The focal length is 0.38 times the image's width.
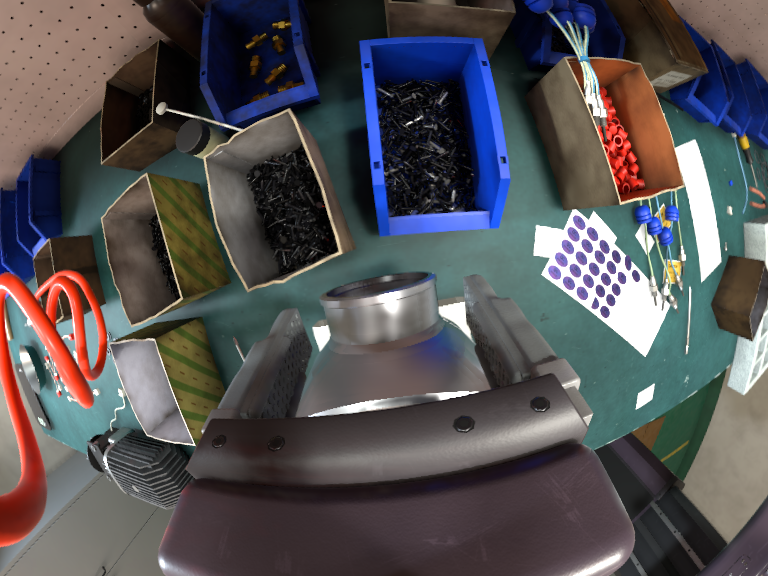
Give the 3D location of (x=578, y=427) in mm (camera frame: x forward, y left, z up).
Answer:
(45, -40, -29)

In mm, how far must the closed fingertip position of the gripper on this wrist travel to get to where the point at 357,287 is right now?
78

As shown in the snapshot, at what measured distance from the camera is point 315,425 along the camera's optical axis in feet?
0.21

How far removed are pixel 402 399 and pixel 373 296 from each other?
56 mm

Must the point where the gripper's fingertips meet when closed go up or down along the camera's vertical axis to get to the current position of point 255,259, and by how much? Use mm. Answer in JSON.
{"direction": "up", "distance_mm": 39}

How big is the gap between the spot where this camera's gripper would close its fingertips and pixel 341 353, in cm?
3.7

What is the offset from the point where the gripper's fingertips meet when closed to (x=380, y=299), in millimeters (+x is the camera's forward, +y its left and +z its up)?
(2, 1, 8)

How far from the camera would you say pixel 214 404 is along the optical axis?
281 millimetres

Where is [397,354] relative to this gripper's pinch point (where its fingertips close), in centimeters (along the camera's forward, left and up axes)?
(0.2, -0.8, -2.2)

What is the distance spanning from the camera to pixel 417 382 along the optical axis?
14.0 centimetres

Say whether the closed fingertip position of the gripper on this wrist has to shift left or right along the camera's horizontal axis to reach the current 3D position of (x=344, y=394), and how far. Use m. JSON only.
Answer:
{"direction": "left", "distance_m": 0.020}

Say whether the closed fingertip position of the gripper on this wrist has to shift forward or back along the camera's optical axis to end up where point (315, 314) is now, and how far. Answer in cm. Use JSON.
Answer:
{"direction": "forward", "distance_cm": 13.4}

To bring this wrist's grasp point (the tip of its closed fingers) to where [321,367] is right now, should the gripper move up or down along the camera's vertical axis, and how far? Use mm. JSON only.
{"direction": "down", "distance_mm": 33}

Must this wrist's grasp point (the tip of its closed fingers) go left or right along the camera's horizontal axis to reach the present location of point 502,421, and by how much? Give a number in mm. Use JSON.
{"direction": "right", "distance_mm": 25}

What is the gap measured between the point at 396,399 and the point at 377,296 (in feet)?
0.18

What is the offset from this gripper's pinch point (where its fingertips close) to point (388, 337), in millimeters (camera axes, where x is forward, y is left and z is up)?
(7, -3, -13)

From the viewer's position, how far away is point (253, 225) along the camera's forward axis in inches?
9.72

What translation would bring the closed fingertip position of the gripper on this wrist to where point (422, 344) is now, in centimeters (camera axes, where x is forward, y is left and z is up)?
(0.7, -2.2, -1.7)

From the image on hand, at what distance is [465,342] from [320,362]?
90 mm

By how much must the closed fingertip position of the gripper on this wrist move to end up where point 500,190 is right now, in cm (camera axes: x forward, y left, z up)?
(4.3, -8.7, 8.7)
